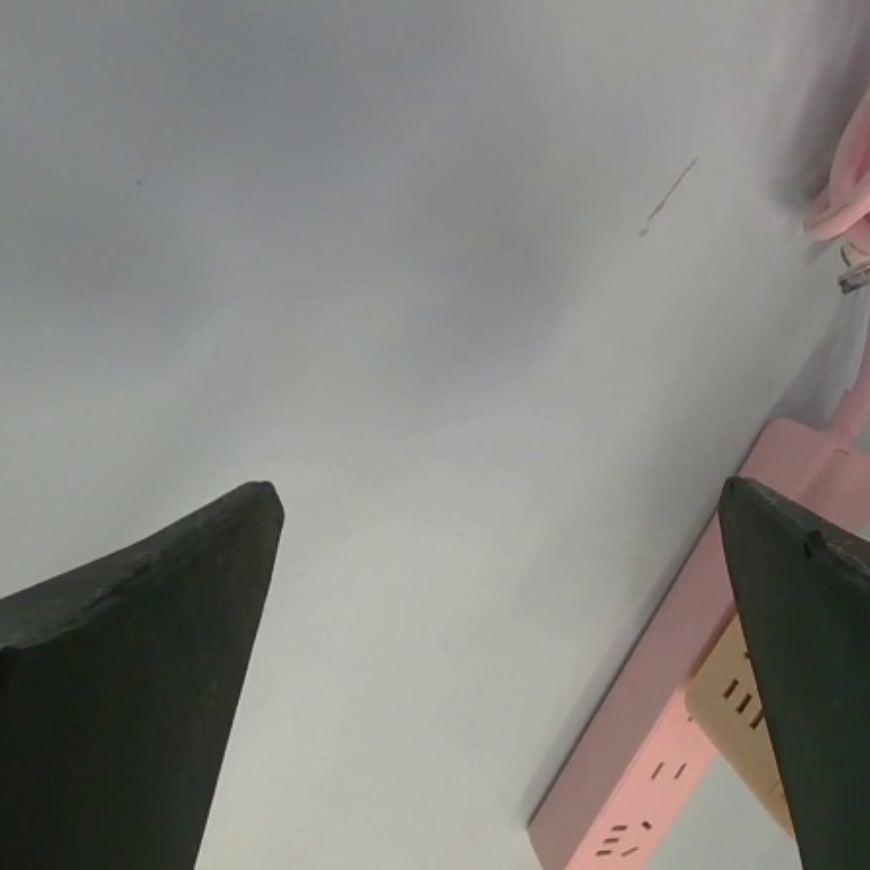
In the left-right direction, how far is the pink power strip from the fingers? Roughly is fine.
Roughly 49 millimetres right.

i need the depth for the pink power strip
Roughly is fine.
The depth is 275 millimetres.

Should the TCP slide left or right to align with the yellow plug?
The answer is right.

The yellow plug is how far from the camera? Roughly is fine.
About 246 millimetres from the camera.

